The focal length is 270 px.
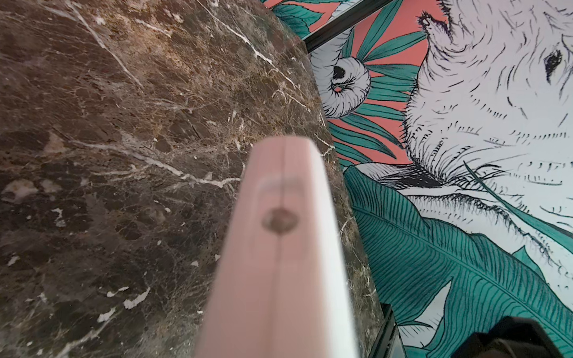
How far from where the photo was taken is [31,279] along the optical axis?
16.1 centimetres

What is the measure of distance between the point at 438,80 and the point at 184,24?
588mm

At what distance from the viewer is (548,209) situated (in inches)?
21.29

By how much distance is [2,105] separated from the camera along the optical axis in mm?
171

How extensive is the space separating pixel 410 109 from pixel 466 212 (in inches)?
10.52

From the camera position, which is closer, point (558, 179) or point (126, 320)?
point (126, 320)

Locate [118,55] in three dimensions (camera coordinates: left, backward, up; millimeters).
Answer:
(158, -249, 108)

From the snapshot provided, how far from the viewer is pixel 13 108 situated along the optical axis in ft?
0.57

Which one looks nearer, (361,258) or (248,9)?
(248,9)

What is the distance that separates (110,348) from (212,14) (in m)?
0.40

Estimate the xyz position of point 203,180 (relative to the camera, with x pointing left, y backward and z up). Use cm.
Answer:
(9.1, -29.4, -0.1)

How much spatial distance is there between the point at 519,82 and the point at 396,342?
61.3 centimetres

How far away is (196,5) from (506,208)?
0.70 metres

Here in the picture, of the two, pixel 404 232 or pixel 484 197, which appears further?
pixel 404 232

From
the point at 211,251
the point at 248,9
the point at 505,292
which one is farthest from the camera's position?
the point at 505,292

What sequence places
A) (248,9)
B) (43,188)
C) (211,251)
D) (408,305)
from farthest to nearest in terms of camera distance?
(408,305), (248,9), (211,251), (43,188)

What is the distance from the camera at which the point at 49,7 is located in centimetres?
21.0

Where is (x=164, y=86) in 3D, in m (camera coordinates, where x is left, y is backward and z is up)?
(0.131, -0.286, 0.094)

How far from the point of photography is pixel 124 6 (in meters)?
0.27

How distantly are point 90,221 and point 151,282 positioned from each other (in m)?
0.06

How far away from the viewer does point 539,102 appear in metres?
0.55

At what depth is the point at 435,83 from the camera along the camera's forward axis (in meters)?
0.65

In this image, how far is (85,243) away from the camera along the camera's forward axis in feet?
0.62
